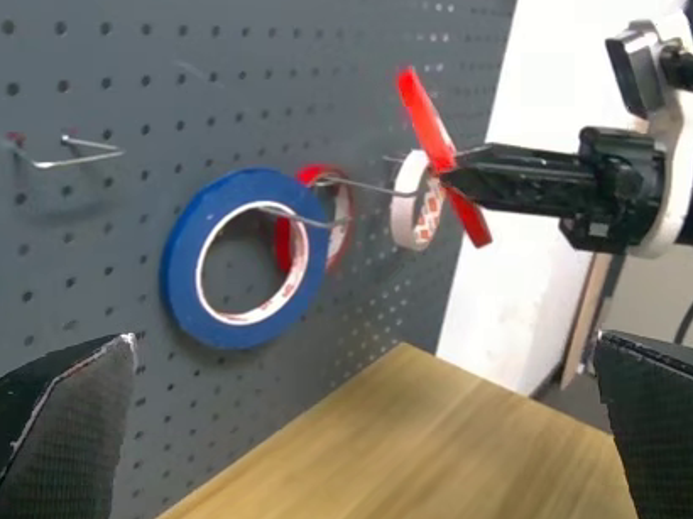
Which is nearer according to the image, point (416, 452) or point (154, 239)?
point (154, 239)

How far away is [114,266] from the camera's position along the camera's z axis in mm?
353

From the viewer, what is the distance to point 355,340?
64.3 cm

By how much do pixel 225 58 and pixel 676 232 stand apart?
0.266 metres

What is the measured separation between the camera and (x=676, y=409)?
8.4 cm

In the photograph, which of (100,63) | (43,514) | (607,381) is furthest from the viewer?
(100,63)

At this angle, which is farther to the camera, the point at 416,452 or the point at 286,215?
the point at 416,452

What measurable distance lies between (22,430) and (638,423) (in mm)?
79

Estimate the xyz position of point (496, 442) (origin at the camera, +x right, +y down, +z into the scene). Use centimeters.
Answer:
(13.6, 16.8, 61.1)

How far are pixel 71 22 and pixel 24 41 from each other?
0.024 meters

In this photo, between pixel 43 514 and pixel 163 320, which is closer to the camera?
pixel 43 514

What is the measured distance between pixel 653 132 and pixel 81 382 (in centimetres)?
37.0

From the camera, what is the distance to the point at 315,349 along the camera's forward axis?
0.579 metres

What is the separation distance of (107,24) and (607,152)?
26.3 cm

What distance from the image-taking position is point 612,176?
1.191 ft

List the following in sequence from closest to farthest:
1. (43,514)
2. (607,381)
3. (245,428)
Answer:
(43,514), (607,381), (245,428)

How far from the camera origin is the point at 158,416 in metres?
0.421

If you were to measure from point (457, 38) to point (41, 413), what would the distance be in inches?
23.46

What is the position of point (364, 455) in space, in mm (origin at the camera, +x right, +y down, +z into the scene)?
(14, 165, 554)

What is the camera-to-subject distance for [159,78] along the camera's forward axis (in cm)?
34.3

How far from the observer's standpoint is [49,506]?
0.069 m

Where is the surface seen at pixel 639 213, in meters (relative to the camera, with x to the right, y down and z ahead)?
(0.158, -0.024, 0.373)

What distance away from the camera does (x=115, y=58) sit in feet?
1.037
